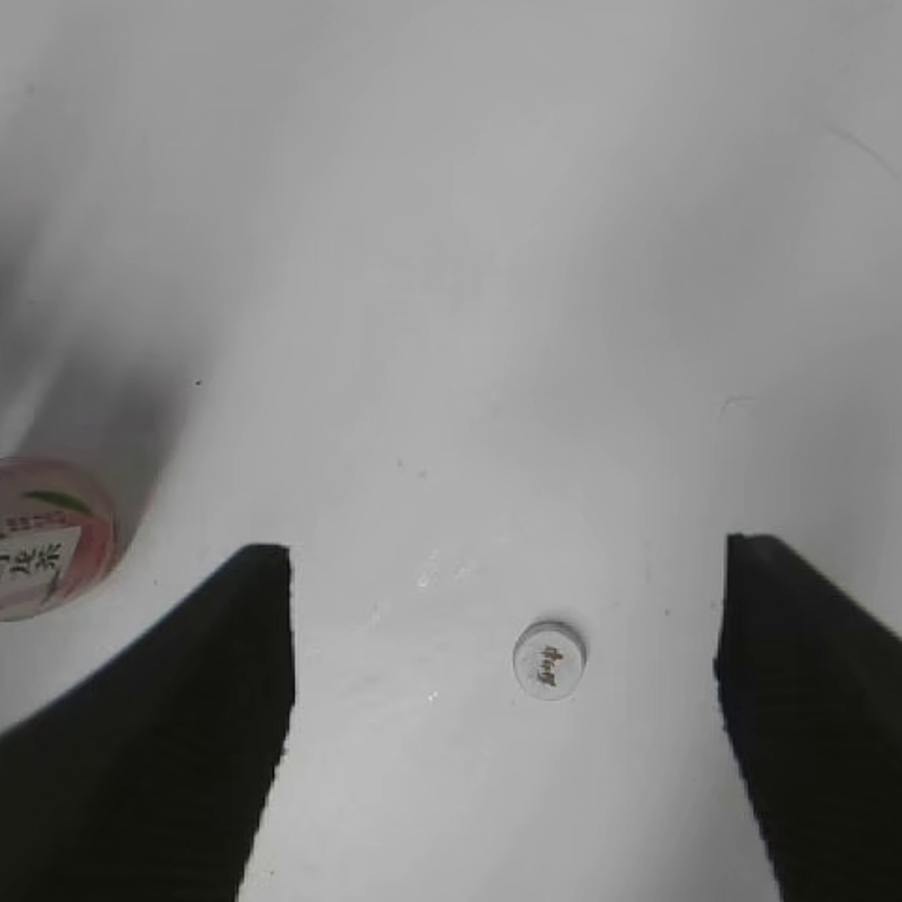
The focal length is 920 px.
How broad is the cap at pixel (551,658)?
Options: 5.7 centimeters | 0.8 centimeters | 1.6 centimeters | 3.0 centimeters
3.0 centimeters
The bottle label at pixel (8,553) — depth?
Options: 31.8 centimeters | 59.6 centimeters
31.8 centimeters
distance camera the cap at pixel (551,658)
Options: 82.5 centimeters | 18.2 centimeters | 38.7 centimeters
38.7 centimeters
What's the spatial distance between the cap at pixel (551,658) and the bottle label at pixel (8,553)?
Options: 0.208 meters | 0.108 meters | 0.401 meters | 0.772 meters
0.208 meters
